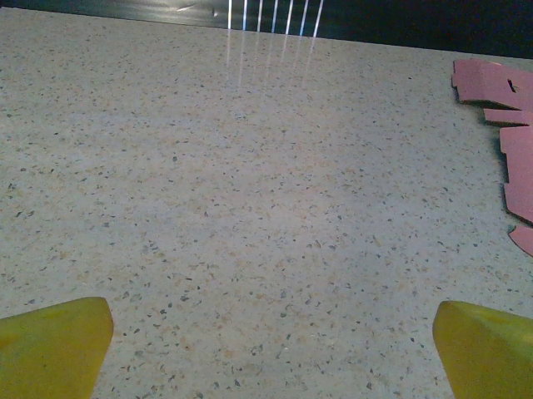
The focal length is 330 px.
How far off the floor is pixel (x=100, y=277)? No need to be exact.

approx. 0 centimetres

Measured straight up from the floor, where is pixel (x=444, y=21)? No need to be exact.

approx. 3 centimetres

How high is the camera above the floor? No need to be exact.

approx. 17 centimetres

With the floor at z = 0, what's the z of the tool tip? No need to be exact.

approx. 8 centimetres

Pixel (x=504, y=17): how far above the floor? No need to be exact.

approx. 5 centimetres

